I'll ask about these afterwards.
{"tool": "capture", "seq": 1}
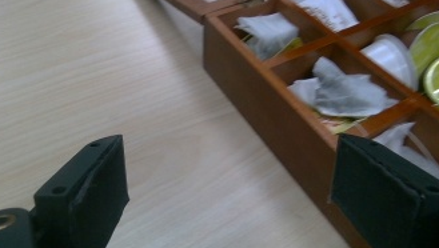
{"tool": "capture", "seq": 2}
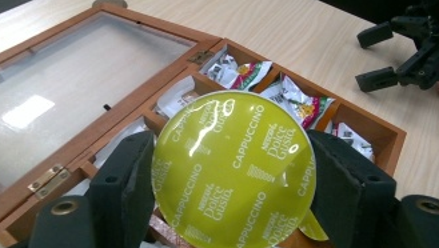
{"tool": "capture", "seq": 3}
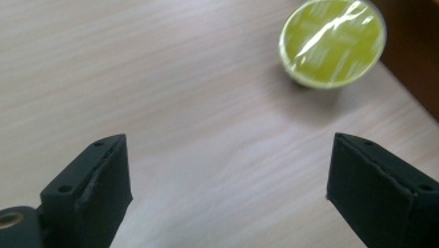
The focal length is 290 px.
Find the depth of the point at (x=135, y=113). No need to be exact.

7 inches.

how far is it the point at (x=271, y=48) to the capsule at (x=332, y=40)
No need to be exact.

2 inches.

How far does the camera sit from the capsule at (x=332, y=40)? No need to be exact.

6 inches.

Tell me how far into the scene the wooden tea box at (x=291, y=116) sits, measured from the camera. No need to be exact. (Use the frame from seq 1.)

7 inches.

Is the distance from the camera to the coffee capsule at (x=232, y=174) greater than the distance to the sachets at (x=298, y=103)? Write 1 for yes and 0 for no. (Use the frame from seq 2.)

0

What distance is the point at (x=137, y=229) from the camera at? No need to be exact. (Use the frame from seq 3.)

6 inches.

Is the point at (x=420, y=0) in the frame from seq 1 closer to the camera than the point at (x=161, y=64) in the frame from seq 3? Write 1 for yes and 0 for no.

0

